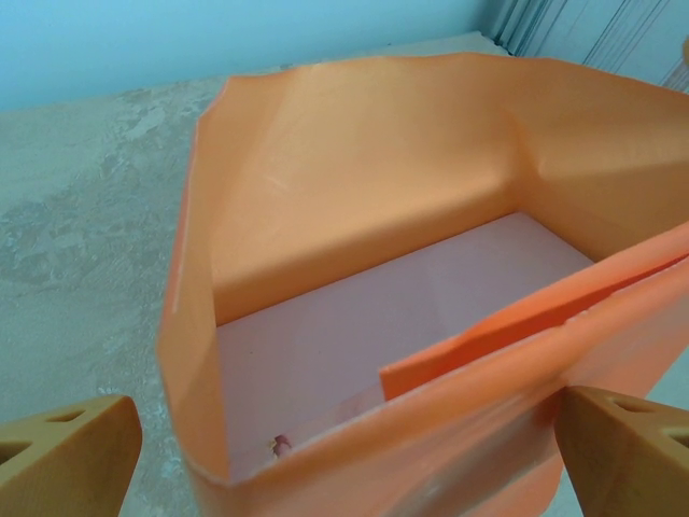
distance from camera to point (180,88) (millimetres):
417
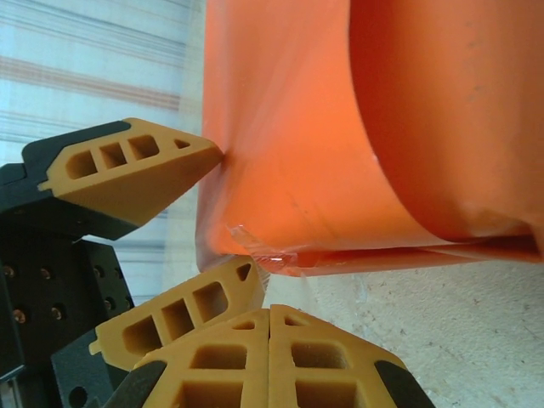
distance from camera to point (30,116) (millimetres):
574
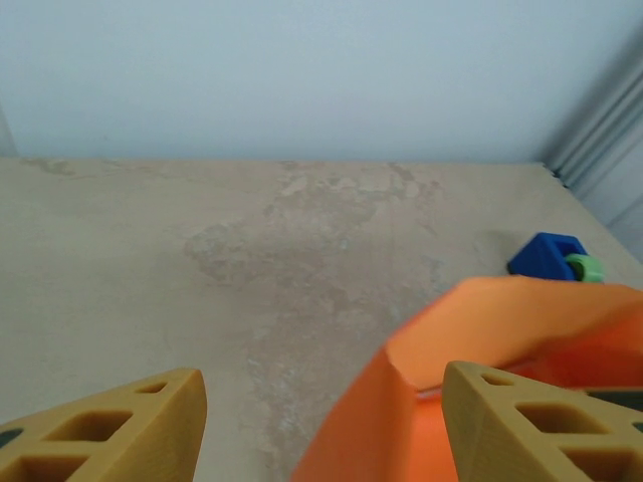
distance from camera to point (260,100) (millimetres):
517
